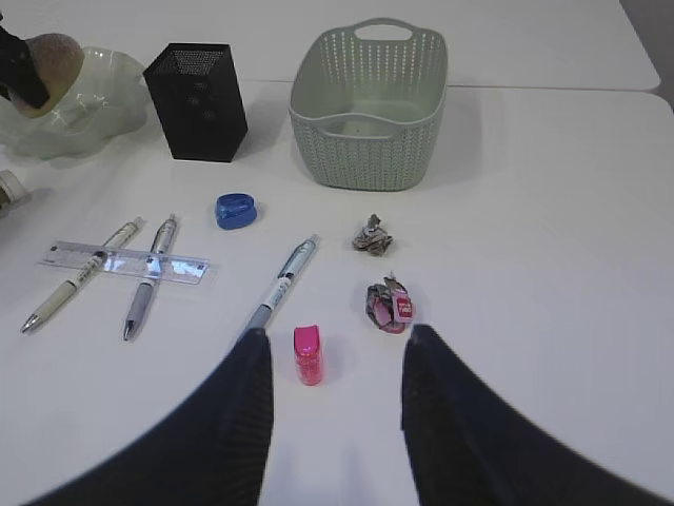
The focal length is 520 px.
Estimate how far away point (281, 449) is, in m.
0.36
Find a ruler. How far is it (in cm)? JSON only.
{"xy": [127, 263], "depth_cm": 48.9}
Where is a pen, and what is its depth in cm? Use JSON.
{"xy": [124, 234], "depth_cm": 51.3}
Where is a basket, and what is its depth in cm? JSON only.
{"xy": [365, 97], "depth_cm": 67.3}
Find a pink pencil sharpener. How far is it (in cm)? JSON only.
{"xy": [308, 342], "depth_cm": 37.4}
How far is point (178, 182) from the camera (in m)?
0.58
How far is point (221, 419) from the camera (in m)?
0.08
